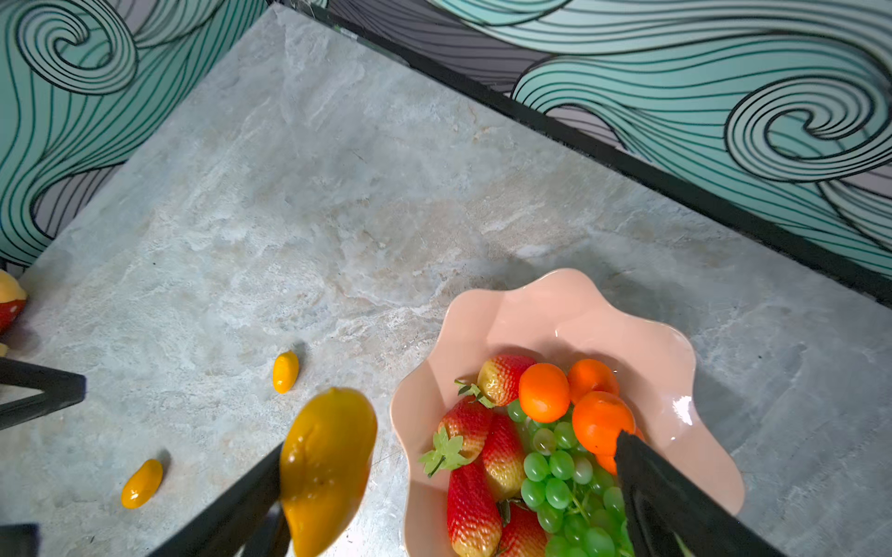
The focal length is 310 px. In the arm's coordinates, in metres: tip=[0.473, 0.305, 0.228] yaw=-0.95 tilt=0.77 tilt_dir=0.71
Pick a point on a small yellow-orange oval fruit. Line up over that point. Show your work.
Small yellow-orange oval fruit: at (141, 486)
Where the gripper would land: (472, 408)
Gap right in the image ≈ -0.322 m
Gap up in the image ≈ -0.072 m
Image right, in the arm's axes = (cos(yaw), sin(yaw)) = (cos(-0.95), sin(-0.95)) = (0.582, -0.813)
Image up, in the arm's axes = (-sin(yaw), cos(yaw)) = (0.813, 0.582)
Move = gap right × image right + gap up × image up = -0.322 × (0.582, -0.813) + (-0.072) × (0.813, 0.582) = (-0.246, 0.220) m
Target = tip + move = (0.473, 0.305) + (-0.246, 0.220) = (0.227, 0.525) m
Distance to move = √((-0.246)² + 0.220²) = 0.330 m
Lined up to begin with (within 0.02 m)? 0.330 ≥ 0.02, so no
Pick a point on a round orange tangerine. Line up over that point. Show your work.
Round orange tangerine: at (543, 389)
Where the gripper would land: (472, 408)
Gap right in the image ≈ 0.056 m
Gap up in the image ≈ 0.014 m
Image right, in the arm's axes = (cos(yaw), sin(yaw)) = (cos(-0.95), sin(-0.95)) = (0.582, -0.813)
Image up, in the arm's axes = (-sin(yaw), cos(yaw)) = (0.813, 0.582)
Move = gap right × image right + gap up × image up = 0.056 × (0.582, -0.813) + 0.014 × (0.813, 0.582) = (0.044, -0.037) m
Target = tip + move = (0.473, 0.305) + (0.044, -0.037) = (0.517, 0.268) m
Distance to move = √(0.044² + (-0.037)²) = 0.057 m
Lined up to begin with (within 0.02 m)? 0.057 ≥ 0.02, so no
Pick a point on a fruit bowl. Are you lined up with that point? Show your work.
Fruit bowl: at (553, 320)
Where the gripper would land: (472, 408)
Gap right in the image ≈ 0.074 m
Gap up in the image ≈ 0.070 m
Image right, in the arm's axes = (cos(yaw), sin(yaw)) = (cos(-0.95), sin(-0.95)) = (0.582, -0.813)
Image up, in the arm's axes = (-sin(yaw), cos(yaw)) = (0.813, 0.582)
Move = gap right × image right + gap up × image up = 0.074 × (0.582, -0.813) + 0.070 × (0.813, 0.582) = (0.100, -0.019) m
Target = tip + move = (0.473, 0.305) + (0.100, -0.019) = (0.573, 0.286) m
Distance to move = √(0.100² + (-0.019)²) = 0.102 m
Lined up (within 0.02 m)? 0.102 ≥ 0.02, so no
